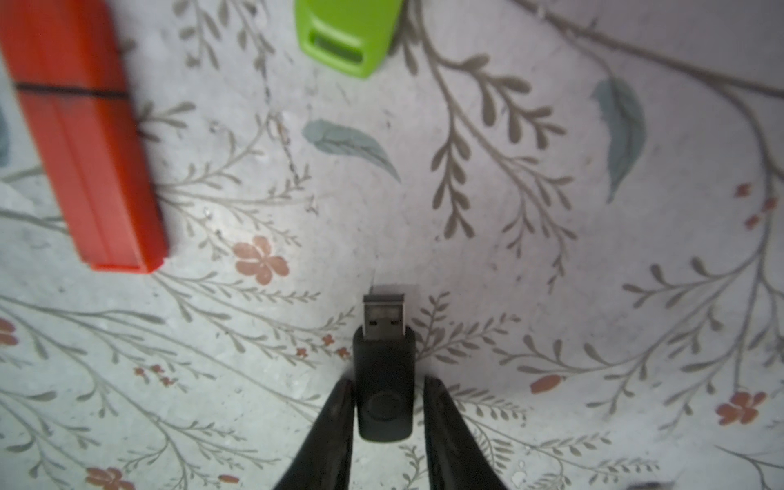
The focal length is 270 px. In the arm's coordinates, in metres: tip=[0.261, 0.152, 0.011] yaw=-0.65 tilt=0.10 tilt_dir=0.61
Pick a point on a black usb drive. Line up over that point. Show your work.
Black usb drive: at (384, 369)
Where the gripper would land: (390, 396)
Gap right in the picture ≈ -0.002 m
Gap up in the picture ≈ 0.016 m
Picture right, in the arm's axes = (cos(yaw), sin(yaw)) = (cos(-0.65), sin(-0.65)) = (0.796, -0.605)
Picture up, in the arm's axes = (-sin(yaw), cos(yaw)) = (0.605, 0.796)
Move = gap right × picture right + gap up × picture up = -0.002 × (0.796, -0.605) + 0.016 × (0.605, 0.796) = (0.008, 0.014) m
New position = tip + move = (0.261, 0.152) + (0.008, 0.014) = (0.269, 0.166) m
Length of the move = √(0.008² + 0.014²) = 0.016 m
Lined up before moving (within 0.02 m)? 0.016 < 0.02, so yes
